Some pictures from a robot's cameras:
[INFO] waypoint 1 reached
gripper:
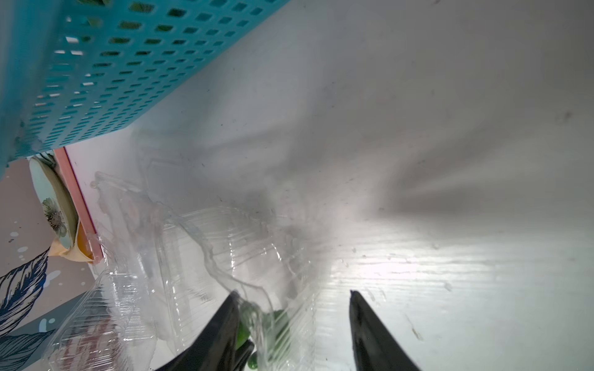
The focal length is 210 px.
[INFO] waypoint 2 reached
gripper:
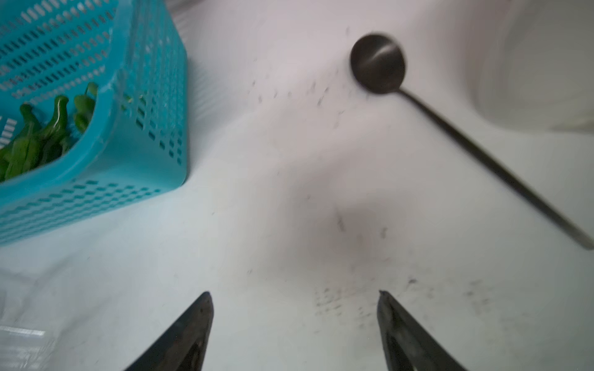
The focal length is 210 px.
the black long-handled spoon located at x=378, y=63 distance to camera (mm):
191
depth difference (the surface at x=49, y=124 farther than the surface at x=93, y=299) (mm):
78
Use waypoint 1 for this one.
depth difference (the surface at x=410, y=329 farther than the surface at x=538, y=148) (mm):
46
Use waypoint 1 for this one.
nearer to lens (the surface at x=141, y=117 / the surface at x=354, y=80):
surface at x=354, y=80
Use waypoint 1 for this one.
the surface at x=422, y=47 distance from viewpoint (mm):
92
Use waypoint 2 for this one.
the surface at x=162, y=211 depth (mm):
211
